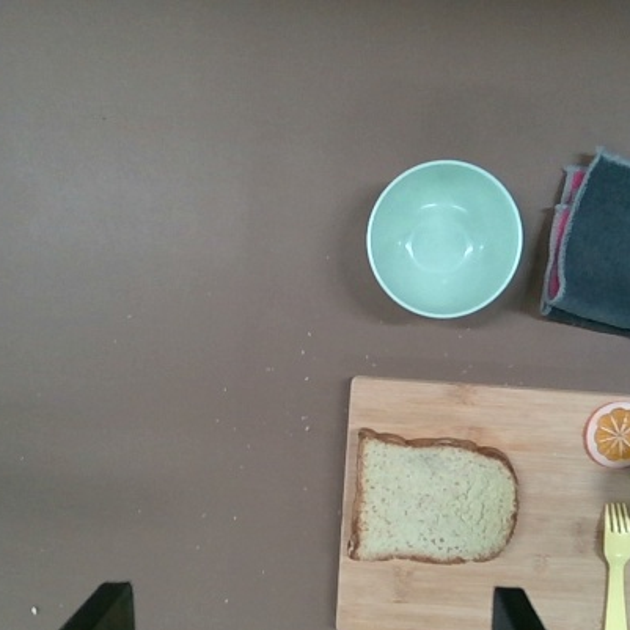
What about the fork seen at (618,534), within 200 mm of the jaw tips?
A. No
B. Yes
A
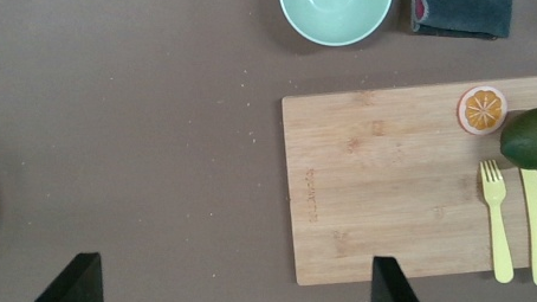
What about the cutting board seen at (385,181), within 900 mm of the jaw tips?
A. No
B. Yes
B
